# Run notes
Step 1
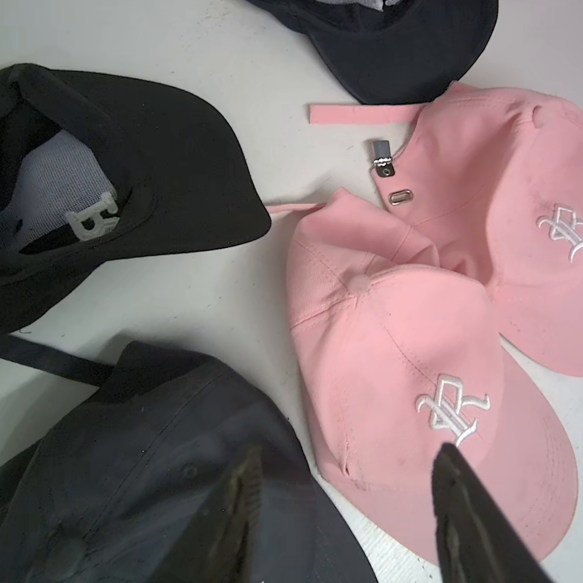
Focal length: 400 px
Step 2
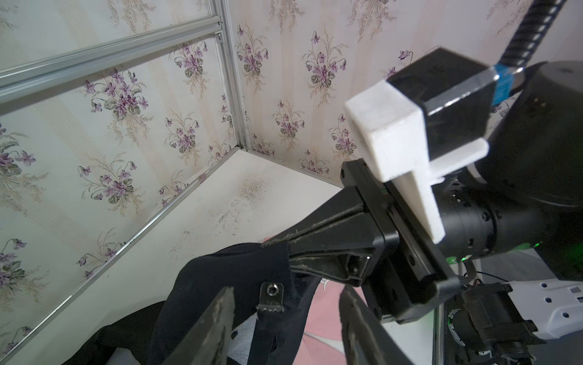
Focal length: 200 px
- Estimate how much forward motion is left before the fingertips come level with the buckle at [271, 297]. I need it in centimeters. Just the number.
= 2.0
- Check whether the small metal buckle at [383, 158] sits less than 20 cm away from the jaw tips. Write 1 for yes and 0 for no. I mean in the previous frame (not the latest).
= 0
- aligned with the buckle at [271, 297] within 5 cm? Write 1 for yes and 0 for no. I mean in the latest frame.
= 1
